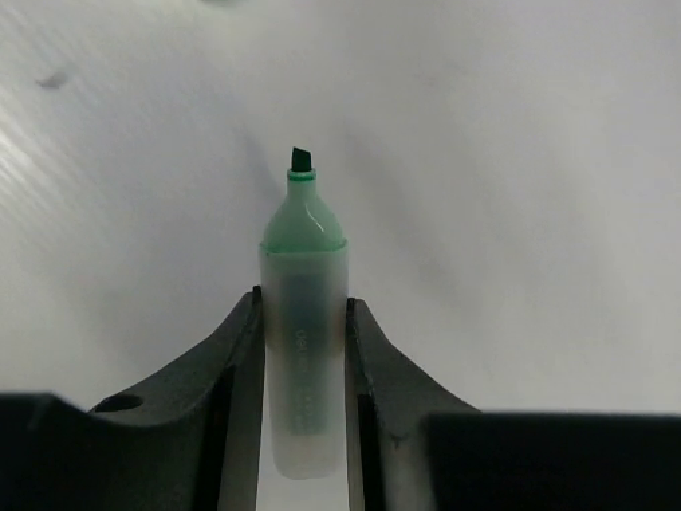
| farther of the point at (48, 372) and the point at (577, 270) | The point at (577, 270). |
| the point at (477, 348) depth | 0.27 m. |
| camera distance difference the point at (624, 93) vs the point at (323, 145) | 0.03 m. |
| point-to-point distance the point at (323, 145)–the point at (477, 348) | 0.13 m. |
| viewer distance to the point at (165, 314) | 0.21 m. |
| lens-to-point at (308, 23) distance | 0.19 m. |
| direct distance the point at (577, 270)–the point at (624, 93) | 0.09 m. |
